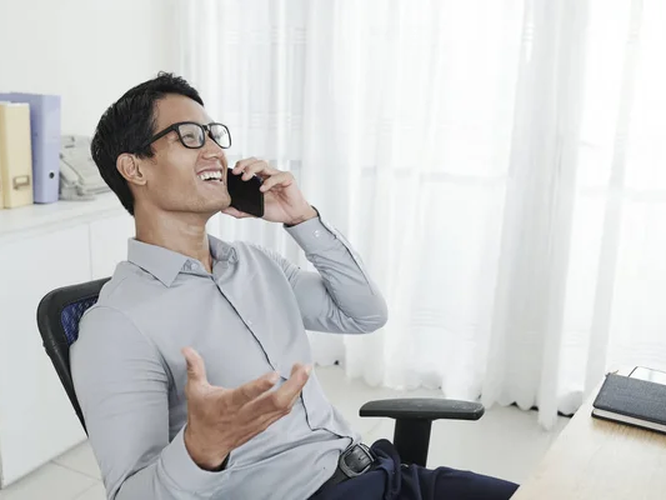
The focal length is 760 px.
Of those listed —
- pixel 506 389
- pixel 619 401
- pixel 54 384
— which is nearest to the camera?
pixel 619 401

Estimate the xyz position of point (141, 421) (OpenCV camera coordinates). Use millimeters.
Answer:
(-303, 272, 1203)

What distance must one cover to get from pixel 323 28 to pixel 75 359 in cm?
206

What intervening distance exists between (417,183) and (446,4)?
0.67m

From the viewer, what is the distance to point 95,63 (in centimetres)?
298

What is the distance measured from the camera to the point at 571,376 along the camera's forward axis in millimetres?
2909

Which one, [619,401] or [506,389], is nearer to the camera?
[619,401]

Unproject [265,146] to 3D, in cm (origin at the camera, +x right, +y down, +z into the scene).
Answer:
(-29, -44, 321)

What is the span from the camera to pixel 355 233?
3.12m

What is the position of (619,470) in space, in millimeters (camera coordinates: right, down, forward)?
(461, 355, 1213)

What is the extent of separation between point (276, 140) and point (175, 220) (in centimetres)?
172

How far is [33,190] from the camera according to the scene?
100 inches

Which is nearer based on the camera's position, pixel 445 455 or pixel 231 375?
pixel 231 375

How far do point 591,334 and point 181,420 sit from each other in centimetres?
185

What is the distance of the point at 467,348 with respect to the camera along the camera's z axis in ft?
9.99

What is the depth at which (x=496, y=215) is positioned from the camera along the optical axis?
2860 millimetres

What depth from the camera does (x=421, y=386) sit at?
3171 mm

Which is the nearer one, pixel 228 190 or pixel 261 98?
pixel 228 190

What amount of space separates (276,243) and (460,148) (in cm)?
93

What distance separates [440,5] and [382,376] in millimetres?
1497

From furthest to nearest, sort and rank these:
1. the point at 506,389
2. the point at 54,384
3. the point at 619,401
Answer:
the point at 506,389 > the point at 54,384 > the point at 619,401

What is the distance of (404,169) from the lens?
300 cm

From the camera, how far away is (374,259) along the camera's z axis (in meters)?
3.08
